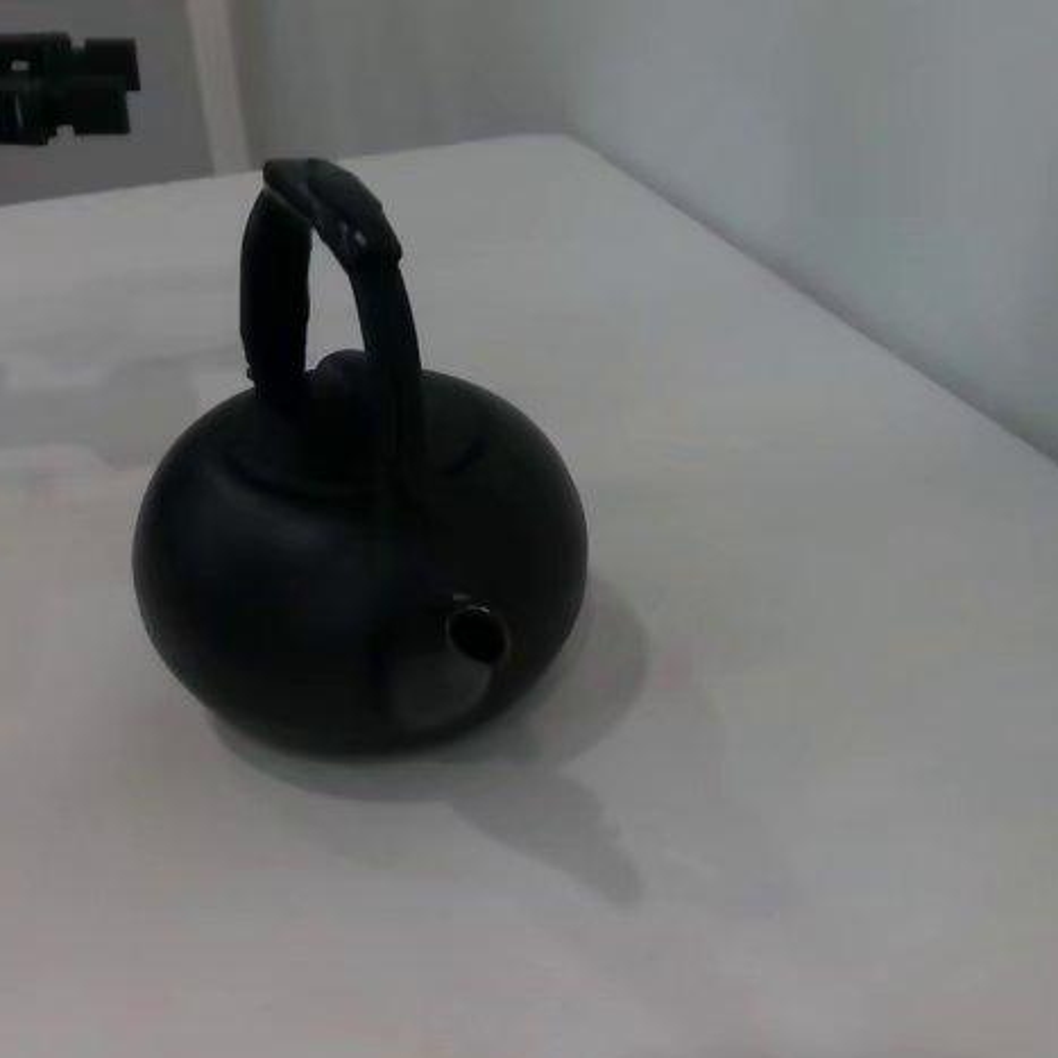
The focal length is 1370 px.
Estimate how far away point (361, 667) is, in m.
0.354
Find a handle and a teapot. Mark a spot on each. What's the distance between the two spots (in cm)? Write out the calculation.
Handle: at (313, 198), depth ≈ 34.1 cm
Teapot: at (363, 533), depth ≈ 35.4 cm
Offset across the image ≈ 8.3 cm
Depth offset = 35.4 − 34.1 = 1.3 cm
Straight-line distance = √(offset across the image² + depth offset²) = √(8.3² + 1.3²) = 8.4 cm
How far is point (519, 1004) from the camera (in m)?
0.331
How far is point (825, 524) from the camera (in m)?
0.494
